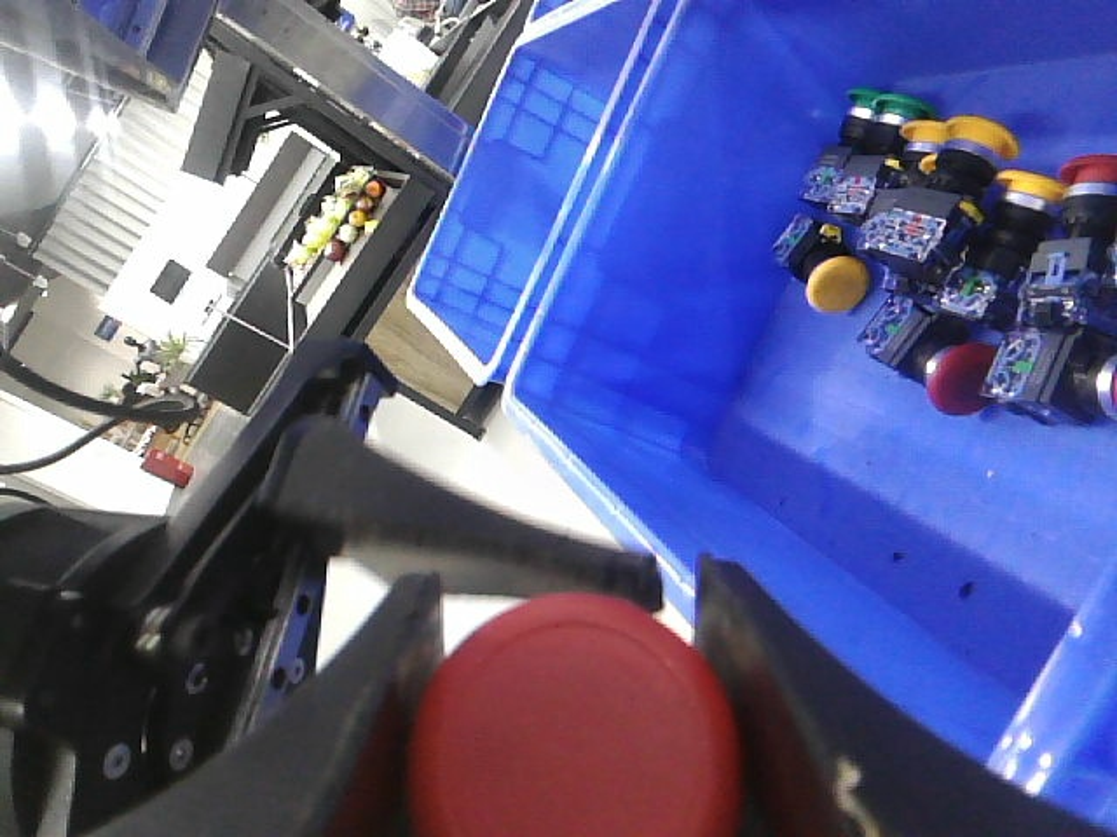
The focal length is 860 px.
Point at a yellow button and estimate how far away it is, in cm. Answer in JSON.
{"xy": [836, 281], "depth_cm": 52.7}
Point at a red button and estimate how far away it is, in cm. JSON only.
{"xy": [576, 734], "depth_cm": 8.7}
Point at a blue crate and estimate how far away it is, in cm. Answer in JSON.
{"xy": [733, 421], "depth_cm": 60.3}
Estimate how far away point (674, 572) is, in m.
0.340
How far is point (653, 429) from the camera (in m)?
0.604
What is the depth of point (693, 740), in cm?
8.6
